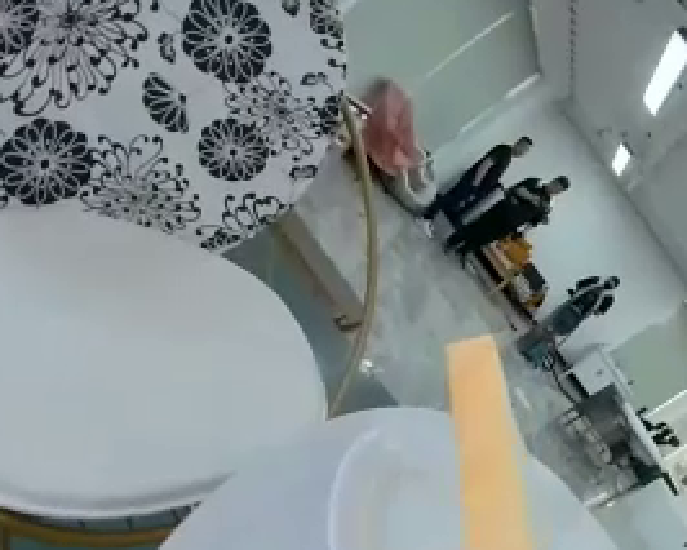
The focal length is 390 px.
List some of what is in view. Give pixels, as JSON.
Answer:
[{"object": "white plate", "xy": [360, 497]}]

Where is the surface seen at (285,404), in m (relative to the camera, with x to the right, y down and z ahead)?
(-0.064, 0.128, 0.406)

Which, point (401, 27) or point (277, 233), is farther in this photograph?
point (401, 27)

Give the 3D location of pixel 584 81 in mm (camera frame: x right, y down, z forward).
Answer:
(2910, -2805, 4546)

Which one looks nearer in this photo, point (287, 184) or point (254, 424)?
point (254, 424)

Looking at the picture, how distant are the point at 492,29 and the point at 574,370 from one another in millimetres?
4829

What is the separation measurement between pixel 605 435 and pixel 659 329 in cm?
240.0

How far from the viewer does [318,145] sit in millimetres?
514

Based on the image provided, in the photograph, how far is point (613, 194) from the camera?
5121 millimetres

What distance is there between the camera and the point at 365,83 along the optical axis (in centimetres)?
382.3

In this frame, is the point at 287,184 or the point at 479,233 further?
the point at 479,233

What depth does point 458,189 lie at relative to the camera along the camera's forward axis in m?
4.472

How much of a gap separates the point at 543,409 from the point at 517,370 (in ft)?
1.691

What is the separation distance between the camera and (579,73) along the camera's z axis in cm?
454.0

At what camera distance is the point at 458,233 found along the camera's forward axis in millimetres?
4642

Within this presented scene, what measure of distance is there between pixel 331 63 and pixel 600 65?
485.3cm

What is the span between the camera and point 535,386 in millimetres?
3887

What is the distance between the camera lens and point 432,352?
2.593 m
